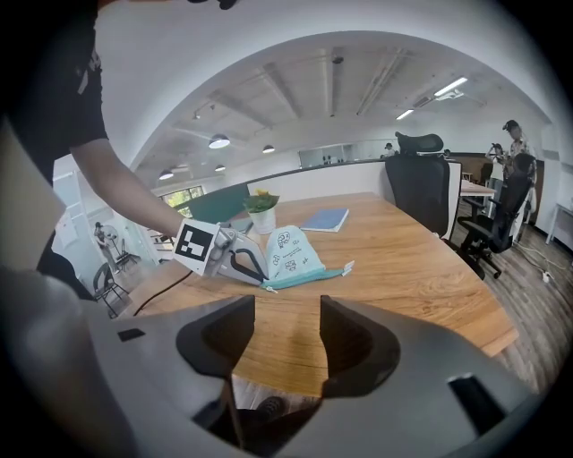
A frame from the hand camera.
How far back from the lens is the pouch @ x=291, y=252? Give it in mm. 323mm
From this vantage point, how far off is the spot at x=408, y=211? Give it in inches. 27.6in
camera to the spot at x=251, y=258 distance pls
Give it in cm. 27.3cm
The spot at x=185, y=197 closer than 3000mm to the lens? no
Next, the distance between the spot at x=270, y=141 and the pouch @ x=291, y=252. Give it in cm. 605.8cm
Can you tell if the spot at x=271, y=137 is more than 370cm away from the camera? yes
